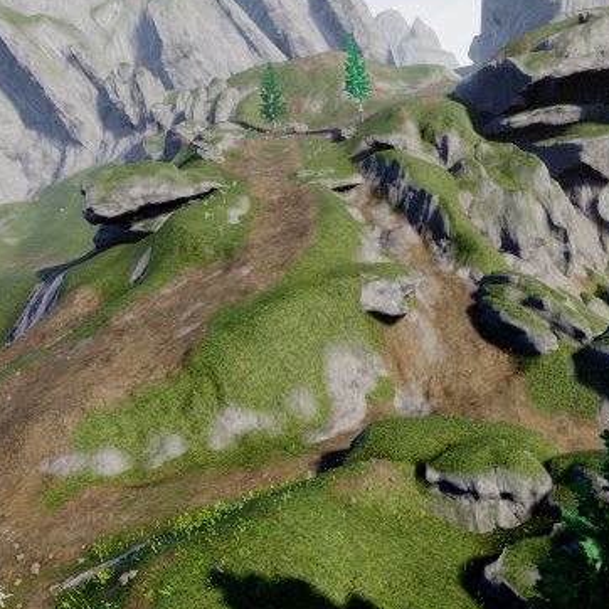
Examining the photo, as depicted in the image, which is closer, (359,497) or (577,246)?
(359,497)

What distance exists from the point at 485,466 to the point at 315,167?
42181mm

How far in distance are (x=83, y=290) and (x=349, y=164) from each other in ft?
103

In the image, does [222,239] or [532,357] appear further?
[222,239]

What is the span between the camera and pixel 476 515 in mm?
21509

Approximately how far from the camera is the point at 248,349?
33.0 metres

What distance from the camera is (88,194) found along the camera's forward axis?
190 ft

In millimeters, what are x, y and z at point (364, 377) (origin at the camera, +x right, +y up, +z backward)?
(4014, -4691, -34401)

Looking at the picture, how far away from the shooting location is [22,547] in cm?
2481

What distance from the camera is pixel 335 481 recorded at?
22461 mm

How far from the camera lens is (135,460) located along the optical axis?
2995 cm

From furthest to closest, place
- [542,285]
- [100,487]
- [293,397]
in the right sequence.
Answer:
[542,285]
[293,397]
[100,487]

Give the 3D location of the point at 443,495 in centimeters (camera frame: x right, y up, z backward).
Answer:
(599, -813, -2231)

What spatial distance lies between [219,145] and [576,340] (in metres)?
51.2

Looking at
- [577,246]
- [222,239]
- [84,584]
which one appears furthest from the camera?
[577,246]

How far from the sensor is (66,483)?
2856cm

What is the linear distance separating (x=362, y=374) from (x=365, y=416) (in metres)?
3.04

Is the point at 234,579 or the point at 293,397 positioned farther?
the point at 293,397

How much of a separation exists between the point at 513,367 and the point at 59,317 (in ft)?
121

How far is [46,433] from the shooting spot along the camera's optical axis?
3036cm

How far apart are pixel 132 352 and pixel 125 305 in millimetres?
7019

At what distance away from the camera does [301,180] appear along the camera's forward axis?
184ft

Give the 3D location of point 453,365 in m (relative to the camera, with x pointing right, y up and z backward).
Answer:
(10.39, -4.23, -35.97)
